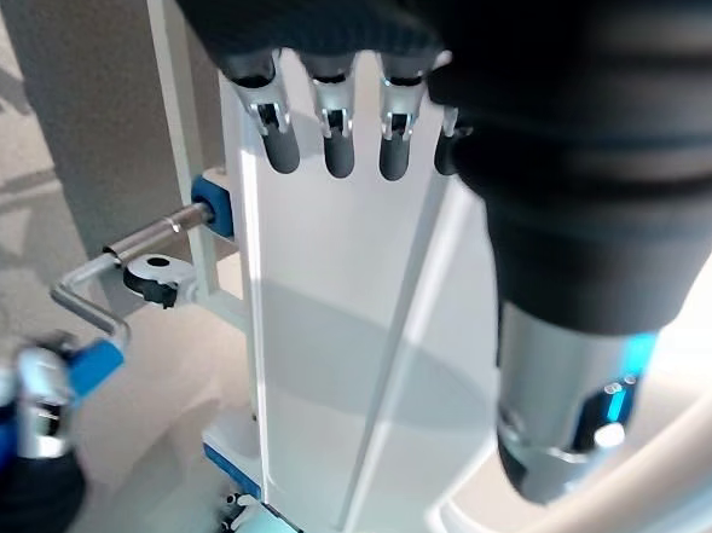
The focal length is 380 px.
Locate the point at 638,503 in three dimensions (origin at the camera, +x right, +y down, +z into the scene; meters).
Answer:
(0.141, 0.118, 0.174)

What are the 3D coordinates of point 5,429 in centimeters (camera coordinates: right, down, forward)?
(-16.5, 7.7, 18.0)

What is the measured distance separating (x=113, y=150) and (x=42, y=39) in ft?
0.510

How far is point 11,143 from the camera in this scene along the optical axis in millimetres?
511

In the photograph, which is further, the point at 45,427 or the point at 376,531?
the point at 376,531

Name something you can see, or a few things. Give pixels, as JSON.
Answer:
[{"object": "silver crank", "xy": [91, 312]}]

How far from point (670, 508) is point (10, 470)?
0.306 meters

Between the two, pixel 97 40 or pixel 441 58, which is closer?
pixel 441 58

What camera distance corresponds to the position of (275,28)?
2.68 inches

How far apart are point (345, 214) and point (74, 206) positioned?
0.582 metres

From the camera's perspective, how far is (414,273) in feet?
0.623

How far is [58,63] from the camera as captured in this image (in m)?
0.523

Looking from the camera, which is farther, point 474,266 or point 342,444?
point 342,444

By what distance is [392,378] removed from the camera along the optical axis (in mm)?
230

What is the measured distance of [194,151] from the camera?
21.85 inches

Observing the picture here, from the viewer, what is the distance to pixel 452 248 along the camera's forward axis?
0.568 feet

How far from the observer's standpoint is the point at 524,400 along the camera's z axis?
0.072 meters

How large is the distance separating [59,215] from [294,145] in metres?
0.603
